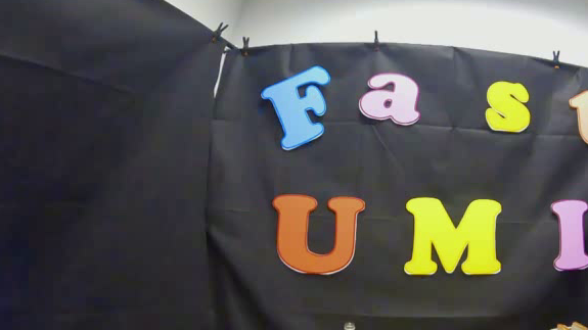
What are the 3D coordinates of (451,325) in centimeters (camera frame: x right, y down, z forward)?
(48.2, 58.5, 83.4)

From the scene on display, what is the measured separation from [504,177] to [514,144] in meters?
0.140

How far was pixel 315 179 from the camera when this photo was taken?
1120 millimetres

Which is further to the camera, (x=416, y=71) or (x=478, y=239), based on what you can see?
(x=416, y=71)

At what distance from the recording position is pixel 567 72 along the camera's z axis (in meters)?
0.880

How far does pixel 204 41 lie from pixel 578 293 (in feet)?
5.669

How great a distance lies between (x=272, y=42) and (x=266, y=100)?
0.346m

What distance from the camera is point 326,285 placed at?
1003mm

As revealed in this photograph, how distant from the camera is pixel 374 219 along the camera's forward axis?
101.7 cm

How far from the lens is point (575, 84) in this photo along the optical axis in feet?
2.779

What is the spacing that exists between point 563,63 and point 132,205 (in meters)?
1.588

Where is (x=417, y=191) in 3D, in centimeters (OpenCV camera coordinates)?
(39.9, 9.4, 99.7)

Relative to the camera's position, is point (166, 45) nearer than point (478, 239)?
No

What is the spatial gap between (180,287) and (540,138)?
4.372 feet

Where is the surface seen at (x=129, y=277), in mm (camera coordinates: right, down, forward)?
(-490, 323, 793)

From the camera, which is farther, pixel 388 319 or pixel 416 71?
pixel 416 71

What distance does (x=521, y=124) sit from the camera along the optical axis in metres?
0.929

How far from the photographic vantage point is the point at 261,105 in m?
1.266

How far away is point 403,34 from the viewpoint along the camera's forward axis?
1190 millimetres

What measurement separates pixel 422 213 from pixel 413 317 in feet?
1.296

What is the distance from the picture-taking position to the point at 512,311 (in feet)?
2.523
